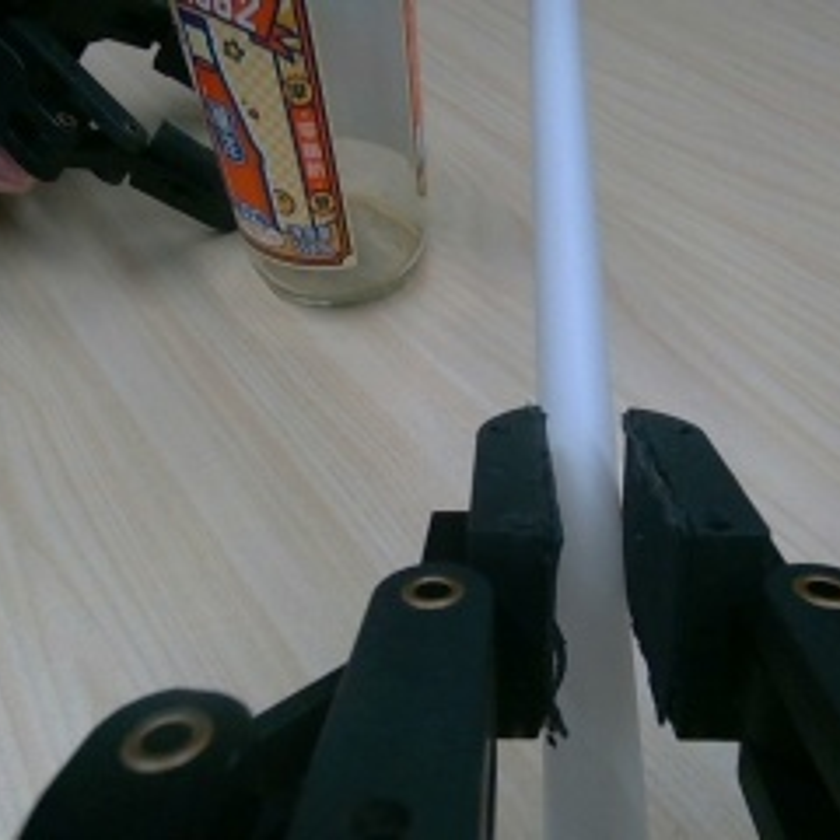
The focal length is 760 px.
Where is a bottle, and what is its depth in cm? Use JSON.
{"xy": [302, 64], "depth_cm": 19.1}
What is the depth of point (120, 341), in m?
0.240
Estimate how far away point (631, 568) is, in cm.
9.2
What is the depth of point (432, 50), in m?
0.371
